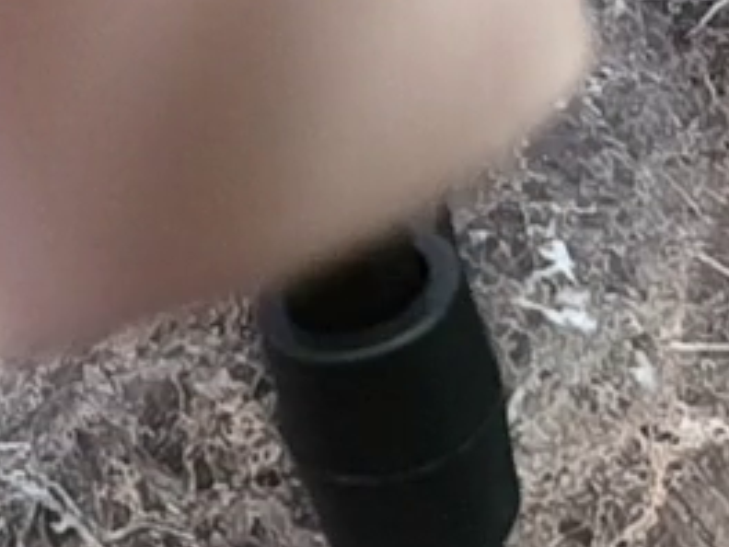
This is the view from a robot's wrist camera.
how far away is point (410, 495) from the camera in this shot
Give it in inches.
3.3
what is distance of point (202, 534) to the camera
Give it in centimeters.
25.0
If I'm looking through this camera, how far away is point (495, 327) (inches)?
11.5
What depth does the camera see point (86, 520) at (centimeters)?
25.9
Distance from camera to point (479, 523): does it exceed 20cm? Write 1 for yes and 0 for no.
0
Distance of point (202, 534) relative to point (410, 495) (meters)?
0.180
